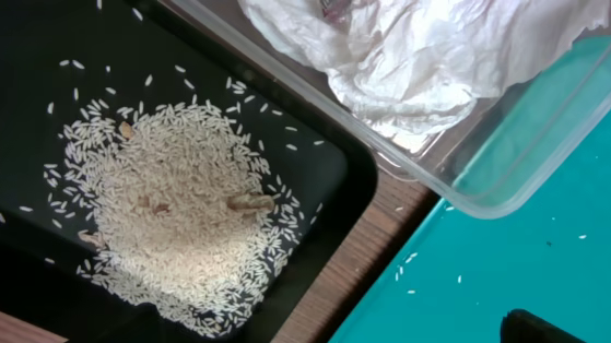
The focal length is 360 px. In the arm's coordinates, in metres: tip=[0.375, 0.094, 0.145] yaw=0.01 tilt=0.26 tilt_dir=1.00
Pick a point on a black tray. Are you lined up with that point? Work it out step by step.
Black tray: pixel (39, 33)
Where the gripper would land: (299, 195)
Gap right in the image ≈ -0.144 m
Gap up in the image ≈ 0.096 m
Image right, in the arm's axes = (cos(yaw), sin(yaw)) = (cos(0.01), sin(0.01)) = (1.000, 0.010)
Image up, in the arm's axes = (-sin(yaw), cos(yaw)) = (-0.010, 1.000)
Move = gap right × image right + gap up × image up = -0.144 × (1.000, 0.010) + 0.096 × (-0.010, 1.000) = (-0.145, 0.095) m
New position = tip + move = (0.375, 0.094) + (-0.145, 0.095) = (0.230, 0.189) m
Length of the move = √((-0.145)² + 0.095²) = 0.173 m
Lined up (within 0.02 m)? 0.173 ≥ 0.02, so no
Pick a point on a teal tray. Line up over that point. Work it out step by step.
Teal tray: pixel (576, 260)
Where the gripper would land: (299, 195)
Gap right in the image ≈ 0.221 m
Gap up in the image ≈ -0.059 m
Image right, in the arm's axes = (cos(yaw), sin(yaw)) = (cos(0.01), sin(0.01)) = (1.000, 0.010)
Image up, in the arm's axes = (-sin(yaw), cos(yaw)) = (-0.010, 1.000)
Move = gap right × image right + gap up × image up = 0.221 × (1.000, 0.010) + (-0.059) × (-0.010, 1.000) = (0.222, -0.057) m
New position = tip + move = (0.375, 0.094) + (0.222, -0.057) = (0.597, 0.037) m
Length of the move = √(0.222² + (-0.057)²) = 0.229 m
Already lined up (within 0.02 m)? 0.229 ≥ 0.02, so no
